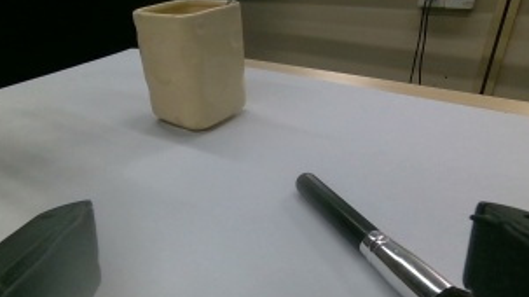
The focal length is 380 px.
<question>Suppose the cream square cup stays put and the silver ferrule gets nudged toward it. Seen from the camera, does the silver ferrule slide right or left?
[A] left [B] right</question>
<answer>[A] left</answer>
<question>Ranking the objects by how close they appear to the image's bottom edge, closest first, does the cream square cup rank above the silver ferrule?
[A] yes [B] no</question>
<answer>[B] no</answer>
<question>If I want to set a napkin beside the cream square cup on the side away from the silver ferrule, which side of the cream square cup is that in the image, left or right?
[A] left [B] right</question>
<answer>[A] left</answer>
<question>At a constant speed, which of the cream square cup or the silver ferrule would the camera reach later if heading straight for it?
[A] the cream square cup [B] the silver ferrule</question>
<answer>[A] the cream square cup</answer>
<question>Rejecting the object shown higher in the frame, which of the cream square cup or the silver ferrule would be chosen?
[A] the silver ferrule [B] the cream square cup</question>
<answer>[A] the silver ferrule</answer>
